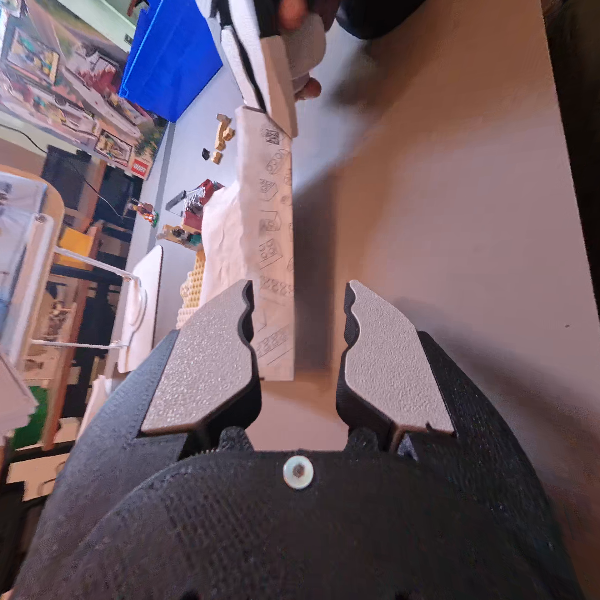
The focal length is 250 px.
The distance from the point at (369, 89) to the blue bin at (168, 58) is 430 mm.
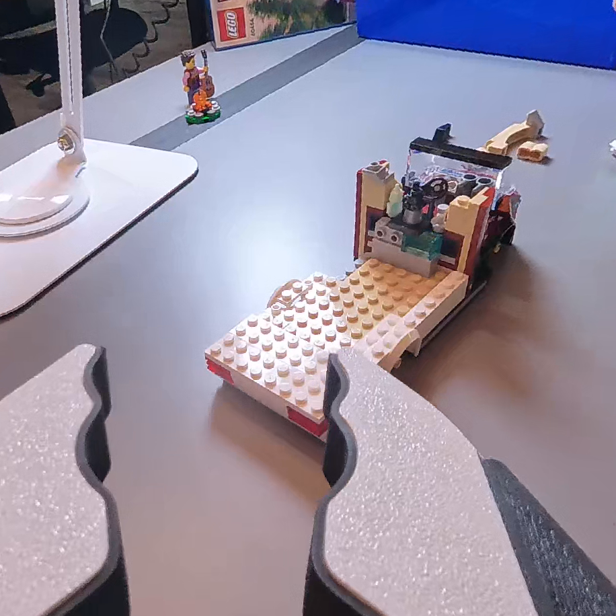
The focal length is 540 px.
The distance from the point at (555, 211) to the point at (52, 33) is 2177 mm.
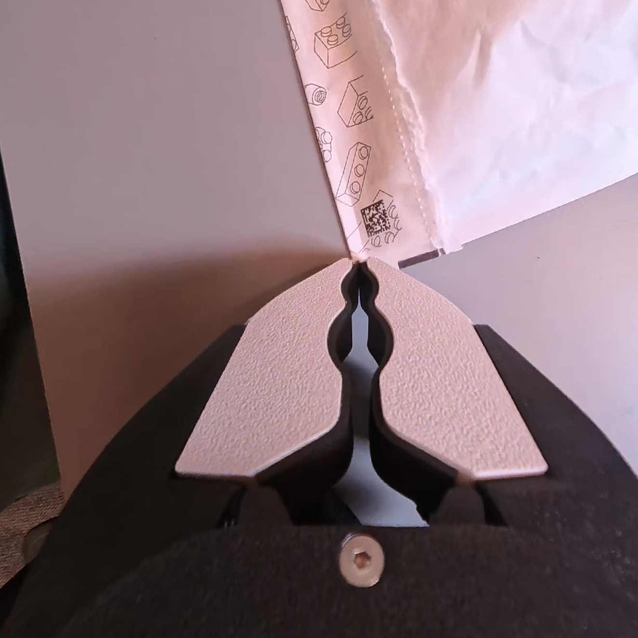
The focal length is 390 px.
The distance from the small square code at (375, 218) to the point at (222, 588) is 119 mm.
